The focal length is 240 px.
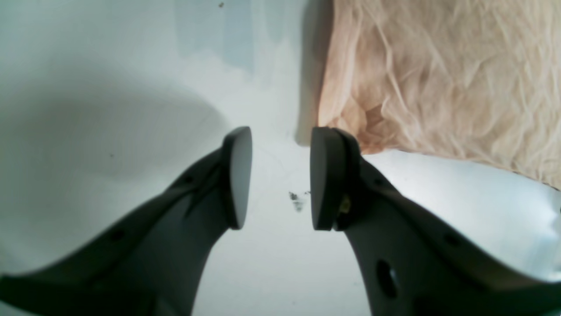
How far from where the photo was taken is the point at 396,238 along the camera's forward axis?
0.068 m

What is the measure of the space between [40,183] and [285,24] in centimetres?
15.3

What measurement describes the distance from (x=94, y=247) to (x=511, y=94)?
31.0 cm

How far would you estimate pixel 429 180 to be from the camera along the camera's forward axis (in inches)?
7.51

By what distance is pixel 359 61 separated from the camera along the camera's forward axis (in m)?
0.156

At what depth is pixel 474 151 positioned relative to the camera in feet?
0.662

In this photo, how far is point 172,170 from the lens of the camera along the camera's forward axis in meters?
0.129

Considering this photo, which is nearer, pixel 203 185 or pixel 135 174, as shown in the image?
pixel 203 185

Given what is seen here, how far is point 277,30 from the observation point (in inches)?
5.50

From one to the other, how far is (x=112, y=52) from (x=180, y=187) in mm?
91

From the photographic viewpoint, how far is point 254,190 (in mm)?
143

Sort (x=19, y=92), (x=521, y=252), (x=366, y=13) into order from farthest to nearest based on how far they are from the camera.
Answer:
1. (x=521, y=252)
2. (x=366, y=13)
3. (x=19, y=92)

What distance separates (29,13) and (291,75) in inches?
5.13

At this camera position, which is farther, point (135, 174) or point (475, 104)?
point (475, 104)

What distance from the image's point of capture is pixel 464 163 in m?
0.202

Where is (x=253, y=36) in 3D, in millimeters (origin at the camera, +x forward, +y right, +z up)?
(136, -18, 71)

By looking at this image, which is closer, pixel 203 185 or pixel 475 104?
pixel 203 185

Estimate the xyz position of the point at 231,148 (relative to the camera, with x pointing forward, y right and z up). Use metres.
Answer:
(0.090, -0.020, 0.005)

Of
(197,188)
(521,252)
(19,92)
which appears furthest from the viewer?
(521,252)

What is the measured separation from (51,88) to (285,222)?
0.459ft

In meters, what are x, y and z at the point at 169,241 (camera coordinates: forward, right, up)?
(0.066, -0.032, -0.022)

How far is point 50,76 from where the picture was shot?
112mm

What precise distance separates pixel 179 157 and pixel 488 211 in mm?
266
